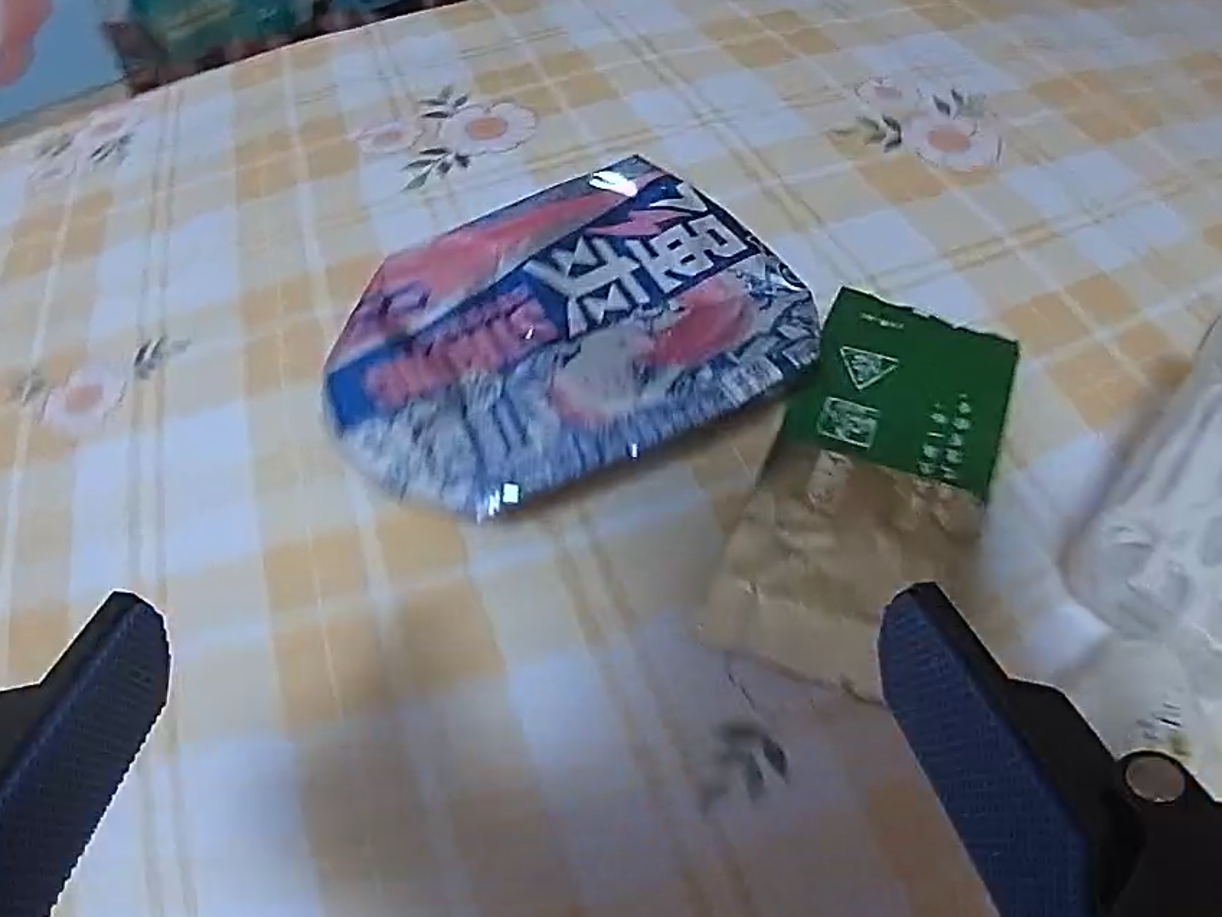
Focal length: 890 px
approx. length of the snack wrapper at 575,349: 0.119 m
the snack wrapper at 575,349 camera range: 0.210 m
